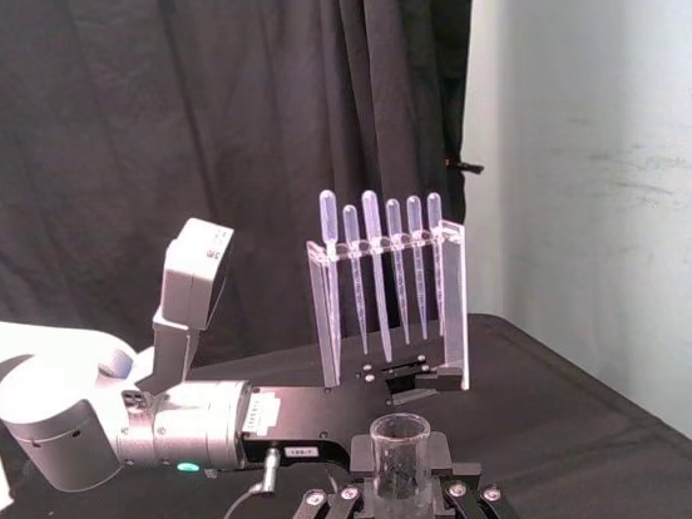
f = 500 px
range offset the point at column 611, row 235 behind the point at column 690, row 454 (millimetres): 447
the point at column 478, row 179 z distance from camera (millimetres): 1300
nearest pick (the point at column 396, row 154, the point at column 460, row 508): point at column 460, row 508
